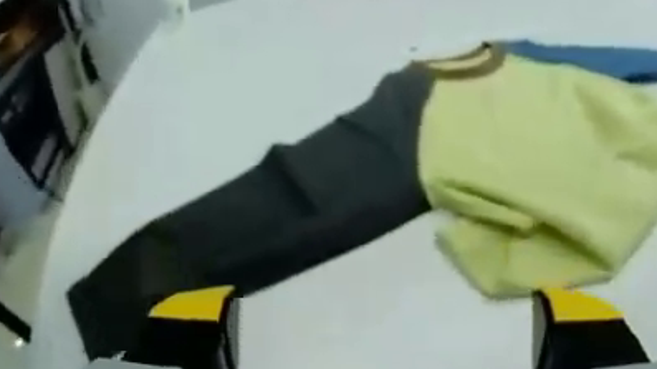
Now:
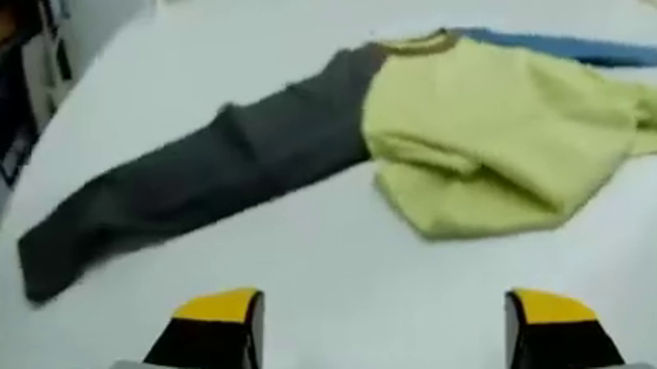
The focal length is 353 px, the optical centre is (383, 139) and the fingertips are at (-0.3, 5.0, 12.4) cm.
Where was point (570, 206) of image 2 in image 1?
[621, 255]
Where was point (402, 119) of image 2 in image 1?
[457, 160]
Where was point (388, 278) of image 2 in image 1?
[451, 336]
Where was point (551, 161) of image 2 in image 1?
[602, 204]
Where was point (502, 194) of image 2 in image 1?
[556, 244]
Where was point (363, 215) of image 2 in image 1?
[425, 273]
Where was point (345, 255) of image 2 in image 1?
[409, 313]
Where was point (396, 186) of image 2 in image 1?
[456, 240]
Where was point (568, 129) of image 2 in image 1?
[616, 166]
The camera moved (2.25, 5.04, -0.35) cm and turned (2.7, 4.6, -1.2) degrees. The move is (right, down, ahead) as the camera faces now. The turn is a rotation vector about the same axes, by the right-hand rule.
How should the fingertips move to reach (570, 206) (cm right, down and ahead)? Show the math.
Match in image 1: (621, 255)
Lens distortion: too large to triangulate
Estimated depth ≈ 21.0 cm
Right of the camera ≈ 12.5 cm
Down from the camera ≈ 4.5 cm
From the fingertips = (right, down, depth) - fingertips = (12.5, 4.5, 21.0) - (-0.3, 5.0, 12.4) = (12.8, -0.5, 8.6) cm
Between the fingers? no
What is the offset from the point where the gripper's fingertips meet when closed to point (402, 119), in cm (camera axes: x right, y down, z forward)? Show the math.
Match in image 1: (457, 160)
Lens distortion: small
Without the rotation = (457, 160) rotated by (-2.7, -4.6, 1.2) degrees = (427, 178)
Parallax in y = 178 - 119 = 59 px
Pixels from centre = 178 - 139 = 39 px
Depth = (focal length × move down - pixels from centre × move ahead) / parallax = (353 × 5.04 - 39 × (-0.35)) / 59 = (1779.12 - (-13.65)) / 59 = 1792.77 / 59 = 30.4 cm
Right of the camera = (x - centre x) × depth / focal length = (402 - 383) × 30.4 / 353 = 1.6 cm
Down from the camera = (y - centre y) × depth / focal length = (119 - 139) × 30.4 / 353 = -1.7 cm
From the fingertips = (right, down, depth) - fingertips = (1.6, -1.7, 30.4) - (-0.3, 5.0, 12.4) = (1.9, -6.7, 18.0) cm
Between the fingers? no
